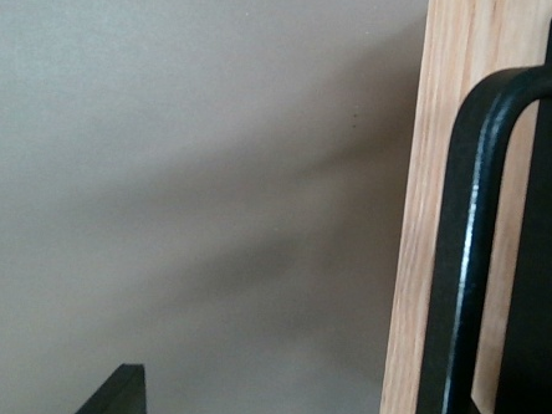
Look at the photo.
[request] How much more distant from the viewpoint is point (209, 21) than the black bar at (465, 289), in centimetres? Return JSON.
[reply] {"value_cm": 21.6}
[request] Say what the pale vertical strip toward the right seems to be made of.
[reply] It seems to be made of light-coloured wood with a visible grain.
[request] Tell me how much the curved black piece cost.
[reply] I can't tell its price from the photo.
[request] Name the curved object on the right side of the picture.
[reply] A glossy black bar, probably a handle
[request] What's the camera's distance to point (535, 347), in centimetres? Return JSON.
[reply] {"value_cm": 12.0}
